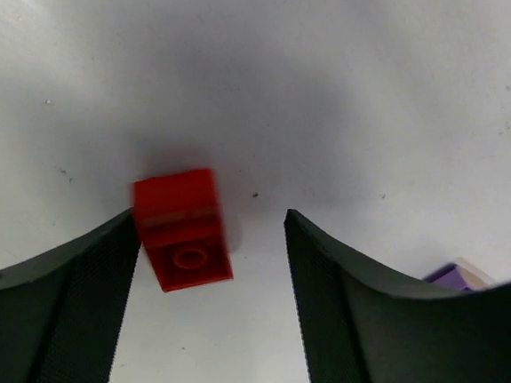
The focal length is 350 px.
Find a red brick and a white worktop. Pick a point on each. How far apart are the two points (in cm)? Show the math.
Red brick: pixel (183, 227), depth ≈ 12.5 cm
White worktop: pixel (342, 63), depth ≈ 11.6 cm
Difference in the image plane ≈ 7.8 cm
Depth difference = 12.5 − 11.6 = 0.9 cm
Straight-line distance = √(difference in the image plane² + depth difference²) = √(7.8² + 0.9²) = 7.9 cm
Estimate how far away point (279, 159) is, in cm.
13.9
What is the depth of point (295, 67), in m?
0.114
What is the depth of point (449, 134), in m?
0.143
